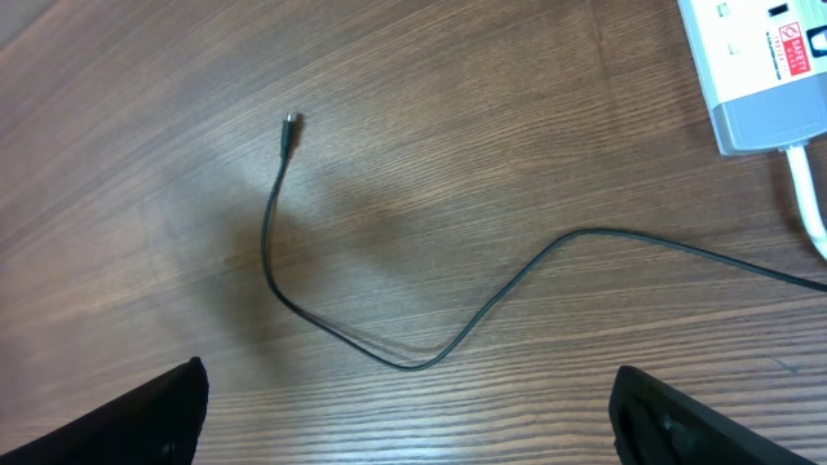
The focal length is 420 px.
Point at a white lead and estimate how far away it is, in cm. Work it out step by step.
Location: (806, 206)
Endpoints: (793, 146), (821, 257)
Size in pixels = √((821 − 793)² + (257 − 146)²) = 114 px
Real size ≈ 6.7 cm
Depth = focal length × real size / size in pixels = 420 × 6.7 / 114 = 24.7 cm
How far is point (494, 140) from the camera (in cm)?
31.1
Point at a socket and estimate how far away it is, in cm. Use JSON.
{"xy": [763, 65], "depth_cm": 22.7}
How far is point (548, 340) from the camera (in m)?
0.30
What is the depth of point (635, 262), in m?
0.28
